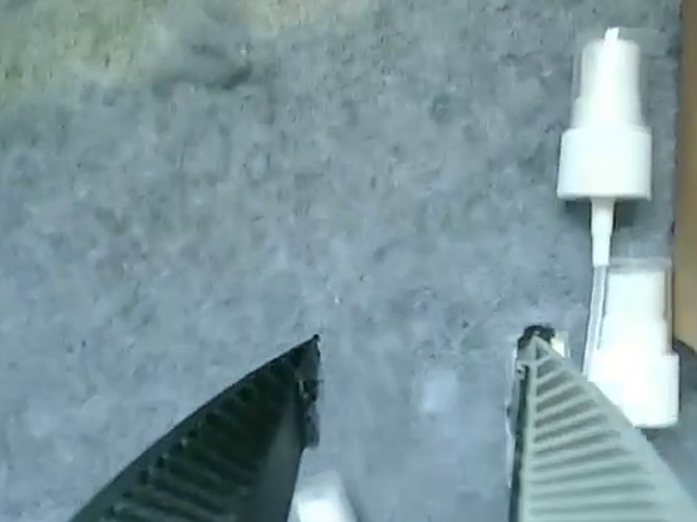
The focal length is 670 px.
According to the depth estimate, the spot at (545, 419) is 11 centimetres from the camera.
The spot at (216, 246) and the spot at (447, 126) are 8 centimetres apart.
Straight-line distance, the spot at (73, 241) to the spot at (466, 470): 14 centimetres.
